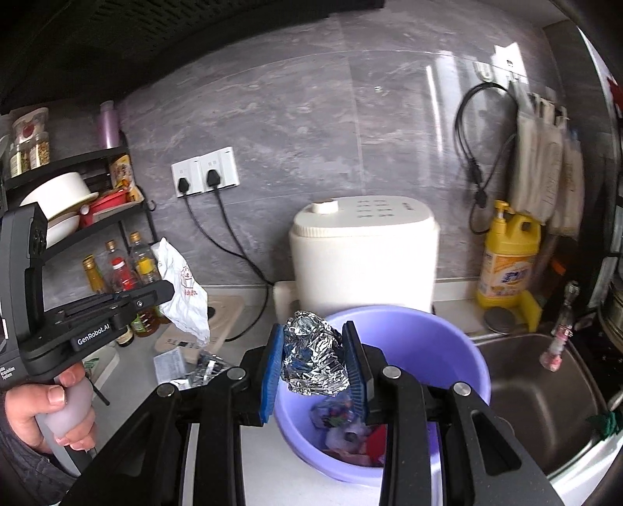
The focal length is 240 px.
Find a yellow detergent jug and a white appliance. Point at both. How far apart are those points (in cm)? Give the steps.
Yellow detergent jug: pixel (511, 245), depth ≈ 35.5 cm
White appliance: pixel (358, 250), depth ≈ 25.8 cm
Difference in the image plane ≈ 35.2 cm
Depth difference = 35.5 - 25.8 = 9.7 cm
Distance = √(difference in the image plane² + depth difference²) = √(35.2² + 9.7²) = 36.5 cm
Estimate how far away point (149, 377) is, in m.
0.381
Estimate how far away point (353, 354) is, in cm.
9.2
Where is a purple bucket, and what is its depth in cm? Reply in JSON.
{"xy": [416, 341], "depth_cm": 25.3}
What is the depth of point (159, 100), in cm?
39.8
